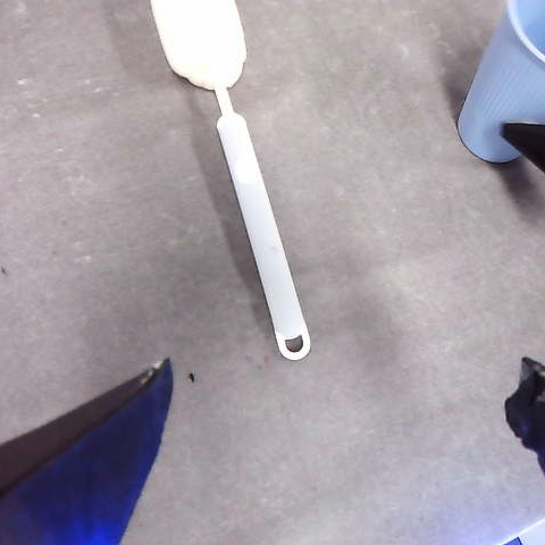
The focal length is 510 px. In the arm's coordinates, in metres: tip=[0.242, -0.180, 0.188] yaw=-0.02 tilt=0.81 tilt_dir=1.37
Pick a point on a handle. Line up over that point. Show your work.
Handle: pixel (287, 320)
Going straight down, the gripper lands at: (289, 451)
Error right in the picture ≈ -0.005 m
Error up in the picture ≈ 0.072 m
Picture right, in the arm's axes = (cos(yaw), sin(yaw)) = (cos(-0.02), sin(-0.02)) = (1.000, -0.020)
Picture up, in the arm's axes = (-sin(yaw), cos(yaw)) = (0.020, 1.000)
Move = error right × picture right + error up × picture up = -0.005 × (1.000, -0.020) + 0.072 × (0.020, 1.000) = (-0.004, 0.072) m
Target = tip + move = (0.242, -0.180) + (-0.004, 0.072) = (0.238, -0.108) m
Distance to move = √((-0.004)² + 0.072²) = 0.072 m
Lined up to begin with (within 0.02 m)? 0.072 ≥ 0.02, so no
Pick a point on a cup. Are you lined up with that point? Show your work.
Cup: pixel (543, 87)
Going straight down, the gripper lands at: (289, 451)
Error right in the picture ≈ 0.136 m
Error up in the picture ≈ 0.200 m
Picture right, in the arm's axes = (cos(yaw), sin(yaw)) = (cos(-0.02), sin(-0.02)) = (1.000, -0.020)
Picture up, in the arm's axes = (-sin(yaw), cos(yaw)) = (0.020, 1.000)
Move = error right × picture right + error up × picture up = 0.136 × (1.000, -0.020) + 0.200 × (0.020, 1.000) = (0.140, 0.197) m
Target = tip + move = (0.242, -0.180) + (0.140, 0.197) = (0.382, 0.017) m
Distance to move = √(0.140² + 0.197²) = 0.242 m
Lined up (within 0.02 m)? 0.242 ≥ 0.02, so no
